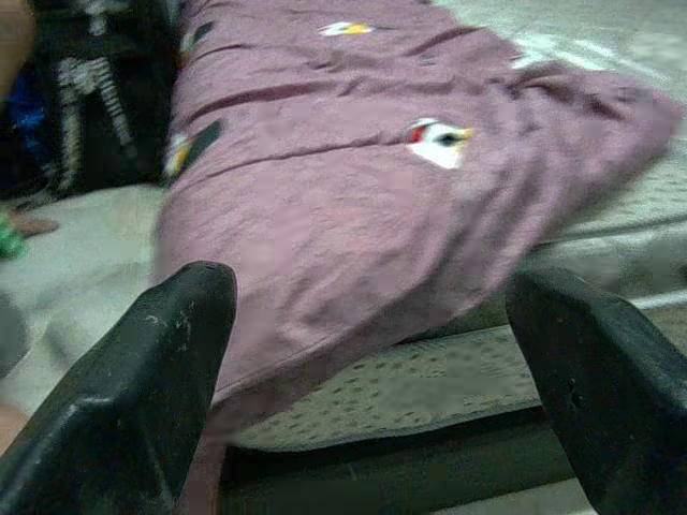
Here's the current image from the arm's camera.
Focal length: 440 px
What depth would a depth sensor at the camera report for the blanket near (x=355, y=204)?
32.3 cm.
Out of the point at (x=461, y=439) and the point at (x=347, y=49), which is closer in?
The point at (x=461, y=439).
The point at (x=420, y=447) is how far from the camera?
45.0 cm.
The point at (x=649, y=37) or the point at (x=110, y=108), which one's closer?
The point at (x=649, y=37).
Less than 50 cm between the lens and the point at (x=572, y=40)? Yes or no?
No.
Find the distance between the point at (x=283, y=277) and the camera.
26.3 cm.
